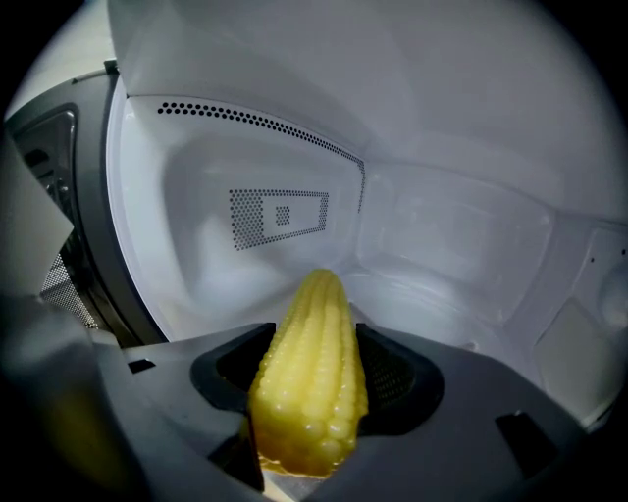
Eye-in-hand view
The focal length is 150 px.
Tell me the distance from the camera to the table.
I can't spot any table.
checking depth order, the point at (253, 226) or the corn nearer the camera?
the corn
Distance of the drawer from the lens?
I don't see any drawer in this image.
